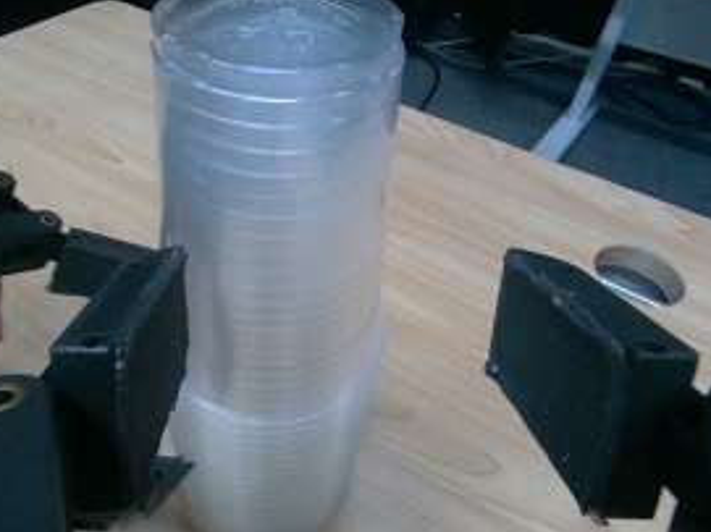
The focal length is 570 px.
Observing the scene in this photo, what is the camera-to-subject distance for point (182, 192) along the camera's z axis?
11.7cm

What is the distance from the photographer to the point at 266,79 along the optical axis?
100 millimetres

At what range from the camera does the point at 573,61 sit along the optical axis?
6.370 feet

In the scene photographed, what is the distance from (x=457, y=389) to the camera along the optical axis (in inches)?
11.11

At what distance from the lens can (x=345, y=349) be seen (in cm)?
14.5

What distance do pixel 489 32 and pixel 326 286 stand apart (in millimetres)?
1781

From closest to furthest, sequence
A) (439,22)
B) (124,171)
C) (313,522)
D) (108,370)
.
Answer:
1. (108,370)
2. (313,522)
3. (124,171)
4. (439,22)

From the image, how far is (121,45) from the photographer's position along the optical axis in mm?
492

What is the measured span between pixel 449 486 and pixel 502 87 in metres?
1.727

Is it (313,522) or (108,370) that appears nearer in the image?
(108,370)

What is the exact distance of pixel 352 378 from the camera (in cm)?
15.3

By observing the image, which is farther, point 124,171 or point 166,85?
point 124,171

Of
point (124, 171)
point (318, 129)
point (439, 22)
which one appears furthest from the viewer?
point (439, 22)

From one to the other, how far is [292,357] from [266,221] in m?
0.039

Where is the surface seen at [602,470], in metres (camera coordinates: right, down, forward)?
(0.031, 0.026, 0.077)

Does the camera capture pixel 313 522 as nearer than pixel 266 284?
No

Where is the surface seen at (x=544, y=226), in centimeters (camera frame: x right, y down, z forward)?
(11.8, -2.5, 37.8)

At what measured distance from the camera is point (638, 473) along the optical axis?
0.077 m

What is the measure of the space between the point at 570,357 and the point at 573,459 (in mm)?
14

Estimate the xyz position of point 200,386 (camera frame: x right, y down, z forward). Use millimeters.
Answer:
(-42, 33, 152)

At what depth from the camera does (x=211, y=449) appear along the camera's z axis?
0.163 meters

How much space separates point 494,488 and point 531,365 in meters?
0.178

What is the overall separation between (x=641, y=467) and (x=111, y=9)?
2.016 feet
